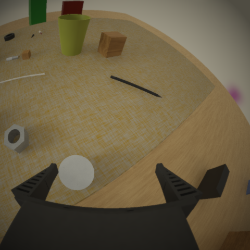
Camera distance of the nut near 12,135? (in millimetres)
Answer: 139 millimetres
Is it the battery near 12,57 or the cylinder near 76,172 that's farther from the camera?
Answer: the battery
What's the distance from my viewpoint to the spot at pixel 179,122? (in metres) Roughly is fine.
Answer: 0.29 metres
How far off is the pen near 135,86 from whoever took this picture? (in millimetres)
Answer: 287 millimetres
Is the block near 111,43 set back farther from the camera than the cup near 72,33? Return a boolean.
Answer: true
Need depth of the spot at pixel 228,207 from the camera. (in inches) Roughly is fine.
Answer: 35 inches
